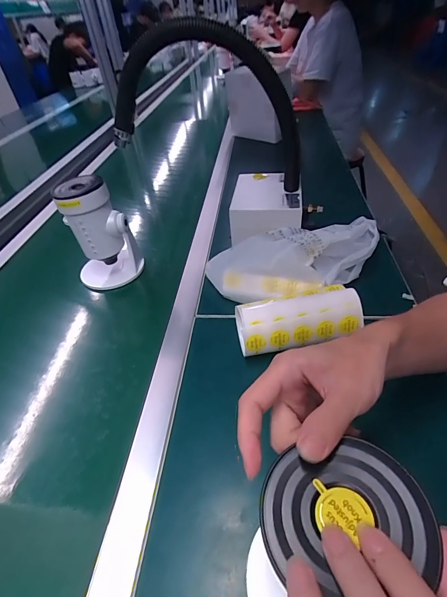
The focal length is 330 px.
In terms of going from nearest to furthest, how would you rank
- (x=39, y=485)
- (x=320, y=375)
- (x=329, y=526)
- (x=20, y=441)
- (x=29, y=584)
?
(x=329, y=526) < (x=320, y=375) < (x=29, y=584) < (x=39, y=485) < (x=20, y=441)

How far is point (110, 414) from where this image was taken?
42.3 centimetres

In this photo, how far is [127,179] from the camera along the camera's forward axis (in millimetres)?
1603

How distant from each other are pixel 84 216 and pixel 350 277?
1.468 feet

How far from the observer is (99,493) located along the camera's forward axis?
0.353 meters

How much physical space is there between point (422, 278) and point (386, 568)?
2016mm

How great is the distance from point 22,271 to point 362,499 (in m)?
0.726

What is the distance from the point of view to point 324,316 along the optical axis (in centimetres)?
43.8

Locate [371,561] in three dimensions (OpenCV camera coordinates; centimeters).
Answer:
(6.7, 11.9, 15.1)

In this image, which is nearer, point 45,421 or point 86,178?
point 45,421

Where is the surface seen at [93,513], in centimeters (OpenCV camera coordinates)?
(-13.2, 21.9, 33.8)

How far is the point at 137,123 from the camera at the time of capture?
1544 mm

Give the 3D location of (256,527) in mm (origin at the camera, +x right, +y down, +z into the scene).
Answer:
(32, 223, 323)

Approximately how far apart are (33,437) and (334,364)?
0.378 meters

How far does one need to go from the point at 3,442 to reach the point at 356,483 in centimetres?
41.5

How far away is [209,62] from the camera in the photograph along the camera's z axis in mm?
1774

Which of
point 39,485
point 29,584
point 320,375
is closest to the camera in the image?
point 320,375

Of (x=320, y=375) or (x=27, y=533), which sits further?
(x=27, y=533)

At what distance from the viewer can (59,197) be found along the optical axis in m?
0.515

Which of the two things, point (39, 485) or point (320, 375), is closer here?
point (320, 375)

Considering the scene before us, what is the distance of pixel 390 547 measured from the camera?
15.4 centimetres

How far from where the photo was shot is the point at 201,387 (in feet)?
1.541

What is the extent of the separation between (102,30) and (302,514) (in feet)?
4.994
